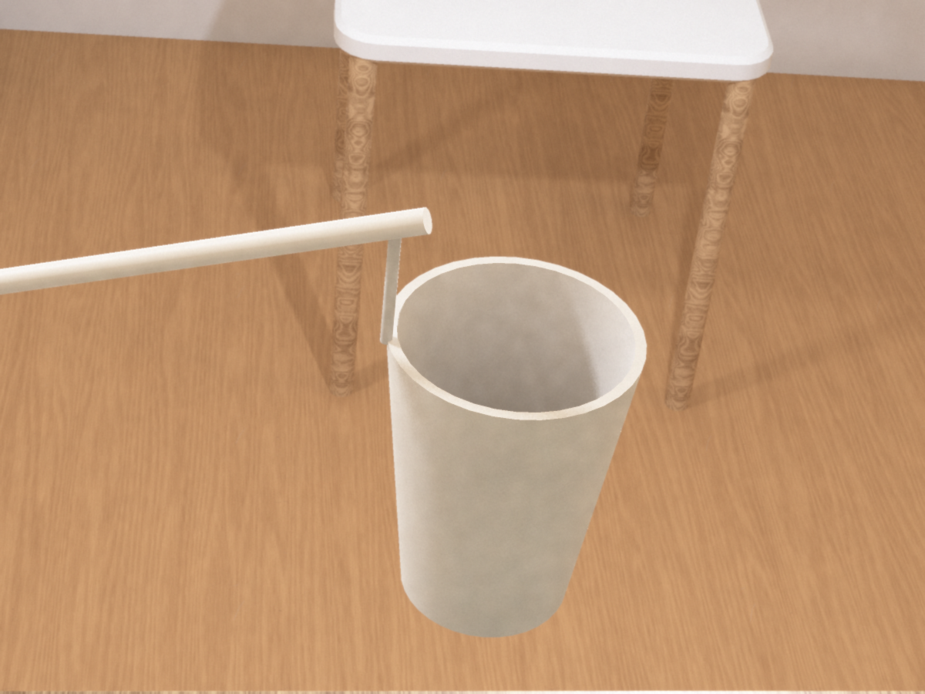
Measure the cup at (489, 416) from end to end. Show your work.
True span ~ 10.8 cm
Edges: (423, 613), (543, 261)
Span in the image = sqrt((543 - 423)**2 + (613 - 261)**2) = 372 px
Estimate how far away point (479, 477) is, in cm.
54.4
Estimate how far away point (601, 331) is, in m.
0.58
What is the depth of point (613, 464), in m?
2.23
